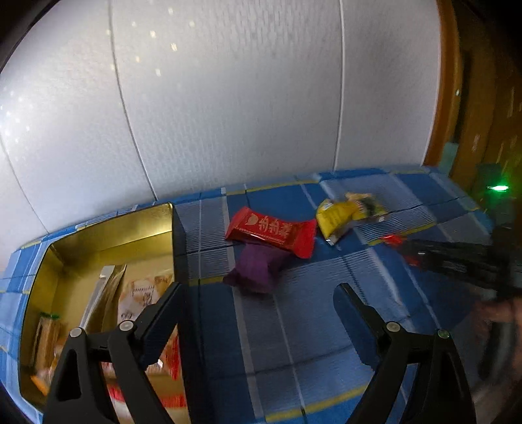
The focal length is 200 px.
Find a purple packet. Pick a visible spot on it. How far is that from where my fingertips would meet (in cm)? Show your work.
Where the fingertips would meet: at (258, 279), depth ≈ 13.1 cm
Purple packet: at (256, 269), depth ≈ 19.3 cm
Forward = object depth - fingertip depth = 19.3 - 13.1 = 6.2 cm
Right of the fingertips ≈ -0.2 cm
Down from the fingertips ≈ 0.6 cm
Total distance = √(forward² + right² + down²) = √(6.2² + (-0.2)² + 0.6²) = 6.2 cm
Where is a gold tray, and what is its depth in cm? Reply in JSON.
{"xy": [98, 228], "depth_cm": 23.5}
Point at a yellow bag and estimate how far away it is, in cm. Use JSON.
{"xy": [343, 214], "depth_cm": 23.9}
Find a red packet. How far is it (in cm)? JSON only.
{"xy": [271, 230], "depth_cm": 24.6}
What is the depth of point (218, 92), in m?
0.268
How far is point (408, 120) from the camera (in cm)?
35.8
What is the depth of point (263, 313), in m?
0.186
